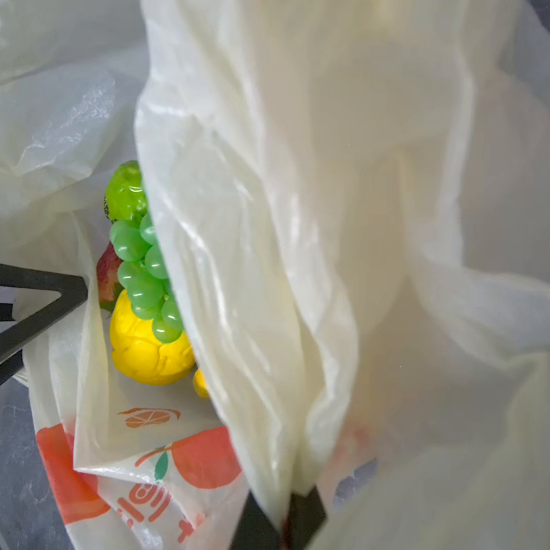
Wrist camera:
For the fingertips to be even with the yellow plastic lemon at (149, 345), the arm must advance 10.7 cm.
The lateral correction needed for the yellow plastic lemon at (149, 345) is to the left.
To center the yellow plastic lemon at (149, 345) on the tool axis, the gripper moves 7.9 cm left and 4.5 cm down.
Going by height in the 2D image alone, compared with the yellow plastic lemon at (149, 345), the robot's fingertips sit lower.
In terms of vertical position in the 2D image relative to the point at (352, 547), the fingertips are further up.
